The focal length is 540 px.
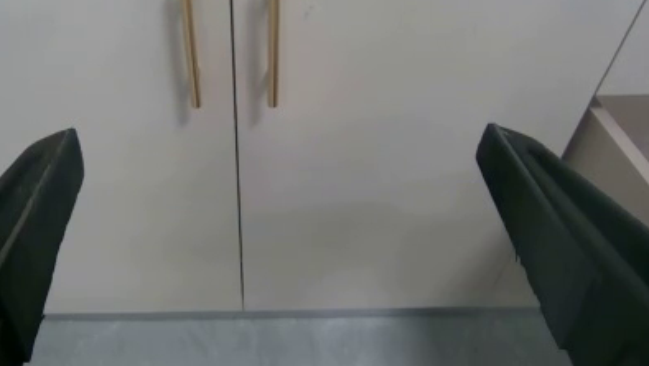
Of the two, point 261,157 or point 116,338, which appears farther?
point 116,338

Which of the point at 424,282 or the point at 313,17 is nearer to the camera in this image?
the point at 313,17

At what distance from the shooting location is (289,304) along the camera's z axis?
95.7 cm

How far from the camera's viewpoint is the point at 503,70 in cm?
63.2

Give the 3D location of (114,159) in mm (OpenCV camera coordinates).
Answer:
(-273, -31, 660)

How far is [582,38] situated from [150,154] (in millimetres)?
513

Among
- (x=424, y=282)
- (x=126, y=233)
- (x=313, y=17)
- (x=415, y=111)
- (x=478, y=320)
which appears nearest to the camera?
(x=313, y=17)

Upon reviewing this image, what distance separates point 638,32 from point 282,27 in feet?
1.257

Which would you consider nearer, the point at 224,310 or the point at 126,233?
the point at 126,233

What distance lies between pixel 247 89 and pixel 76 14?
20.1 cm

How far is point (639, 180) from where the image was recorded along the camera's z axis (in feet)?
2.075

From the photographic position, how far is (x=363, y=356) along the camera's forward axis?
1037 mm

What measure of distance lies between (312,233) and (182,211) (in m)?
0.198

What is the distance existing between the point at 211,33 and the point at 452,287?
0.628 m

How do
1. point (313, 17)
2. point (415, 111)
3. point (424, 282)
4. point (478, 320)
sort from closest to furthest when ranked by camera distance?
point (313, 17) < point (415, 111) < point (424, 282) < point (478, 320)

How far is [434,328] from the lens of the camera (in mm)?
1089

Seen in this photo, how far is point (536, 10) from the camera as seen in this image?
58.0 centimetres

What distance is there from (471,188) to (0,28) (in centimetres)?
62.0

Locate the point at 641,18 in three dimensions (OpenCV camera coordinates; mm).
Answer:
(329, -173, 608)

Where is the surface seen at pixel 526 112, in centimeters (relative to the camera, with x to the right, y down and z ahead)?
(23.9, -8.5, 68.4)

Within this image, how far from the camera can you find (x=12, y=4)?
0.489 m

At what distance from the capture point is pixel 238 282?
0.895m

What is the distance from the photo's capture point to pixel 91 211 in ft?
2.381
